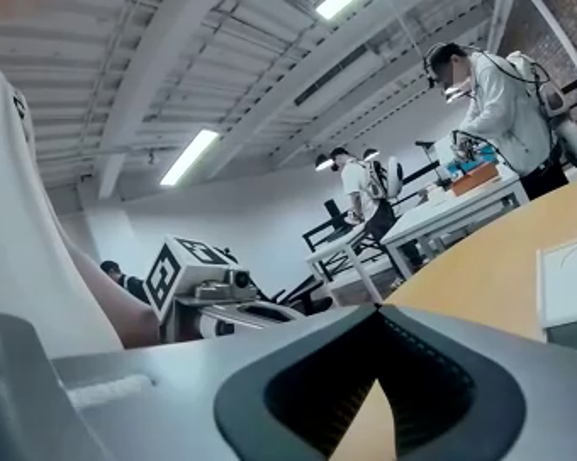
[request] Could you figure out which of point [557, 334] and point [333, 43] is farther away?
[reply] point [333, 43]
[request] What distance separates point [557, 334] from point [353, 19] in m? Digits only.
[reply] 3.51
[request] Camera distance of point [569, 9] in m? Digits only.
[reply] 0.77
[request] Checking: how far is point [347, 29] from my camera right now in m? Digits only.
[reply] 2.54
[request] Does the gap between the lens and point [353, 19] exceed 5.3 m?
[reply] No
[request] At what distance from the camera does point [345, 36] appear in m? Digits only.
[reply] 2.60
